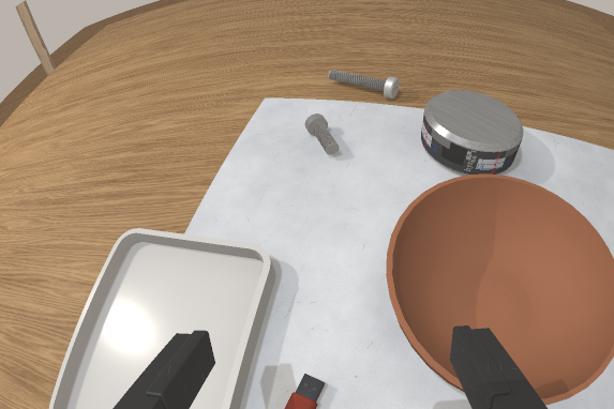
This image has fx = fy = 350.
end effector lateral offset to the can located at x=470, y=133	right: 0.099 metres
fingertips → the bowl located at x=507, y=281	0.137 metres
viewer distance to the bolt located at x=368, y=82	0.324 metres
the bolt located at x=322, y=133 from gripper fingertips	0.201 metres
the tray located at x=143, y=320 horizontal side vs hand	left
